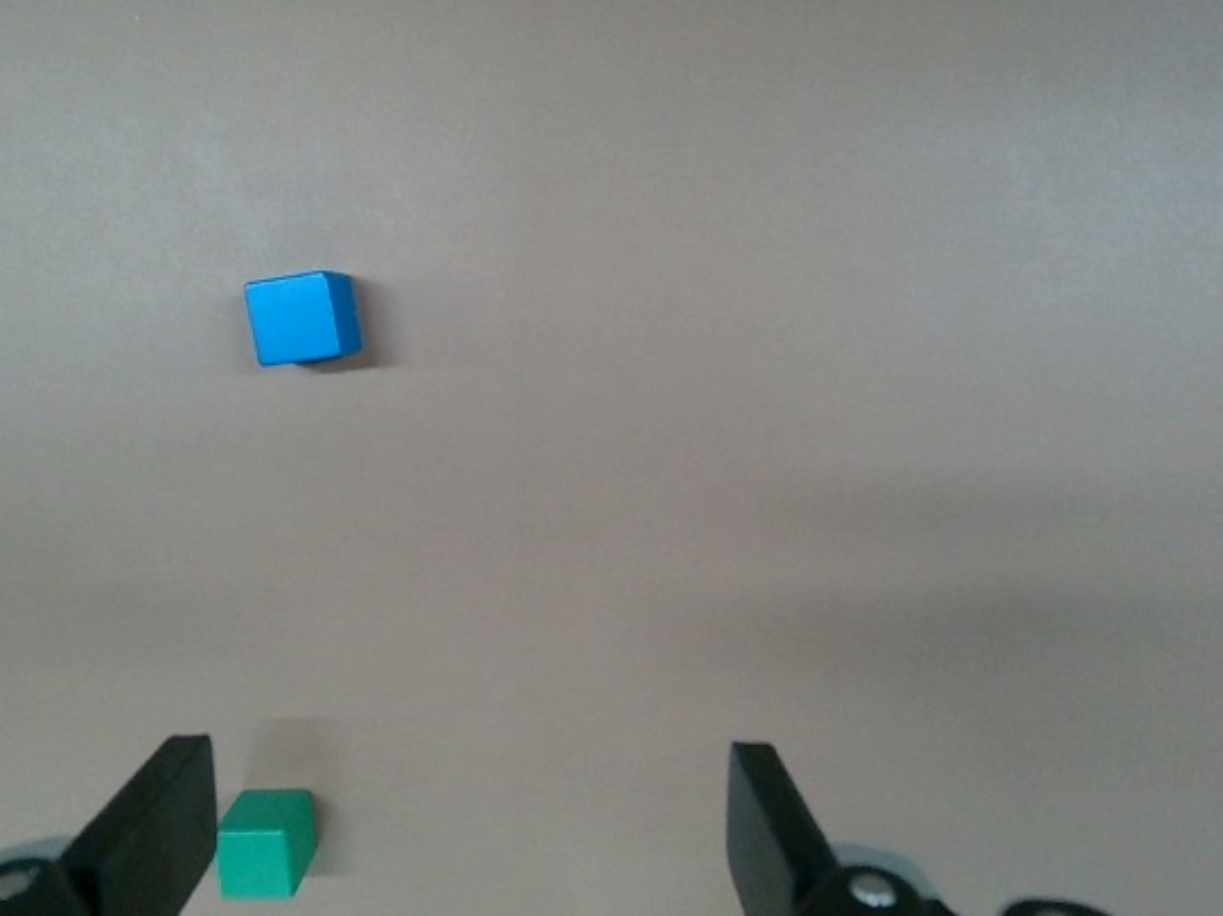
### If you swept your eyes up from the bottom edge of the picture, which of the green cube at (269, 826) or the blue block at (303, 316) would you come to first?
the green cube

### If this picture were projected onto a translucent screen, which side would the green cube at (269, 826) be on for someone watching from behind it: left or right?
right

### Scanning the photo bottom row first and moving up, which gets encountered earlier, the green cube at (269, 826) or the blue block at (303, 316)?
the green cube

